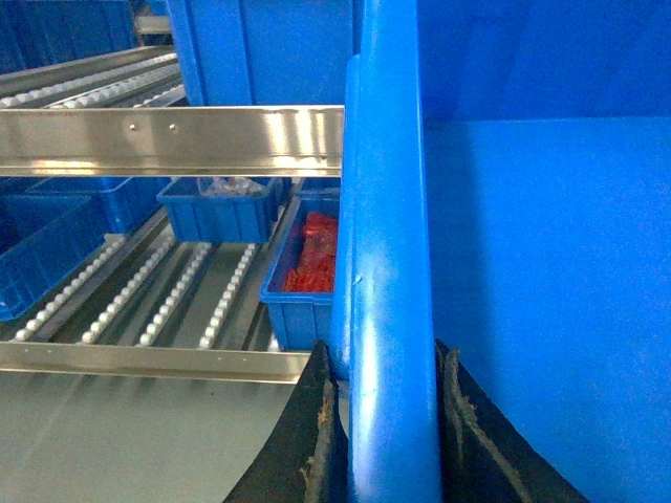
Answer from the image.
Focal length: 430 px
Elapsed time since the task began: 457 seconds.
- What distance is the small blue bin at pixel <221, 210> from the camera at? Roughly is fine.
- 126 centimetres
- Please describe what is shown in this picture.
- The picture shows black gripper fingers at the lower edge in front of a large blue object, with blue bins on a metal rack fitted with rows of small white rollers behind it.
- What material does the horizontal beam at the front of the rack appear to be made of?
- It appears to be made of metal.
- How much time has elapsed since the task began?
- 457 seconds have elapsed since the task began.
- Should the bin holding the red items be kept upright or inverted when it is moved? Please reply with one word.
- Upright
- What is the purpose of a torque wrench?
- A torque wrench is used to tighten a fastener to a specified torque.
